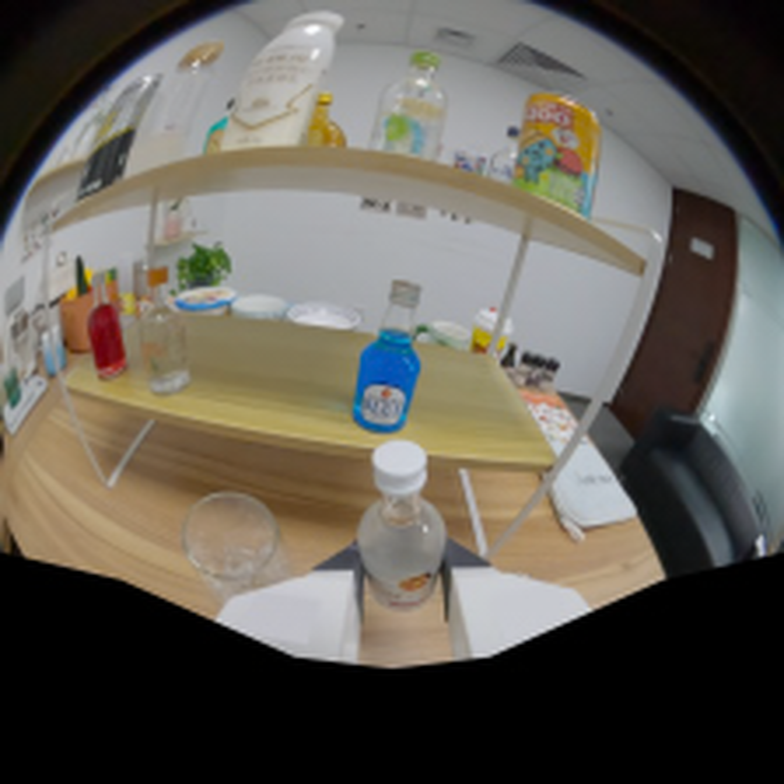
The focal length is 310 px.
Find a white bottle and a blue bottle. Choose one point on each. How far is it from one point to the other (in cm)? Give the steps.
White bottle: at (400, 540), depth: about 9.7 cm
Blue bottle: at (386, 376), depth: about 18.6 cm
Offset in the image plane: about 6.2 cm
Depth offset = 18.6 - 9.7 = 8.9 cm
Distance = sqrt(offset in the image plane^2 + depth offset^2) = sqrt(6.2^2 + 8.9^2) = 10.8 cm
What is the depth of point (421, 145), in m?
0.118
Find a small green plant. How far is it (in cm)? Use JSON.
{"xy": [204, 264], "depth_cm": 111.3}
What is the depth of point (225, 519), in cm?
17.6
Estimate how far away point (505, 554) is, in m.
0.308
